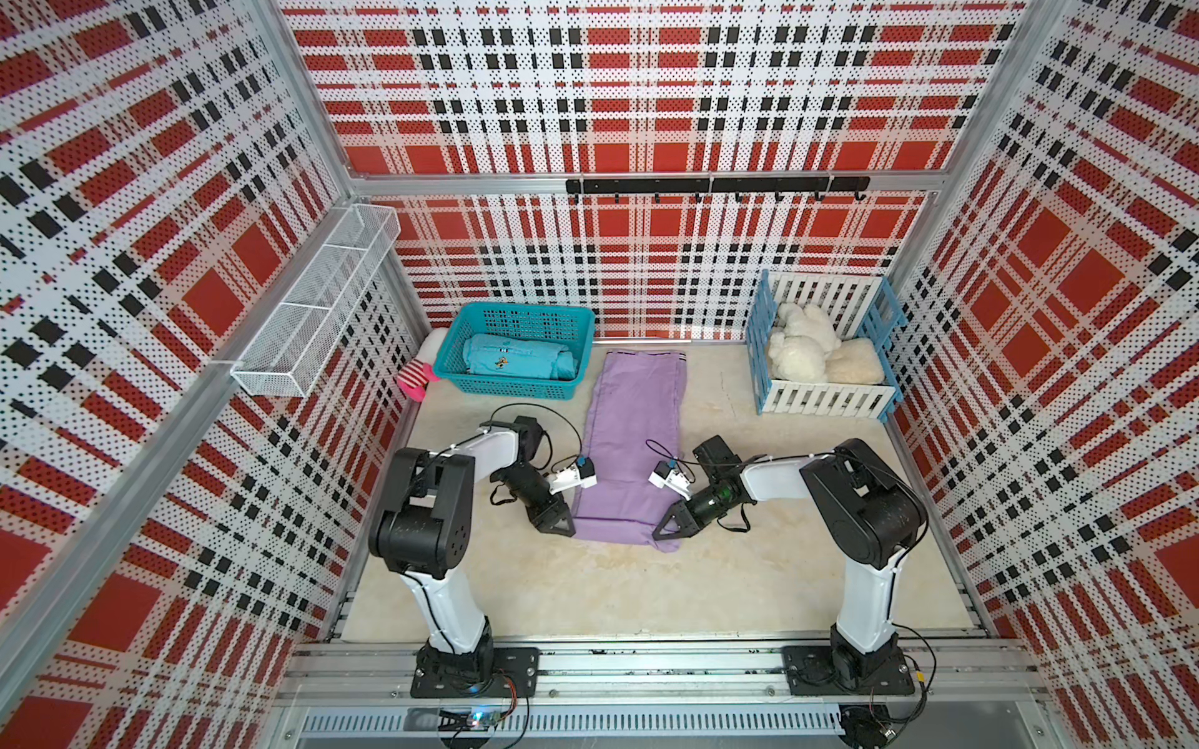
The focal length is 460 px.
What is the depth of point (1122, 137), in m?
0.616
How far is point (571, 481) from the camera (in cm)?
84.8
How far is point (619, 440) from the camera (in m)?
1.028
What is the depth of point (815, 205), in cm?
98.6
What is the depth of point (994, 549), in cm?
83.9
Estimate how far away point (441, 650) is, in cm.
63.5
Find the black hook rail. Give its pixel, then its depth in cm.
(820, 186), 90.2 cm
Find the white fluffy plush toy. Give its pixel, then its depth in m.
(799, 352), 0.981 m
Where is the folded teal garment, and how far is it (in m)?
(482, 354), 1.106 m
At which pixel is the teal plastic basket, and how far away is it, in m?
(487, 352), 1.102 m
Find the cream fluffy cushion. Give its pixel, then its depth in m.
(856, 363), 1.068 m
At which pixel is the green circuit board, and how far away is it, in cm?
(484, 719), 70.2 cm
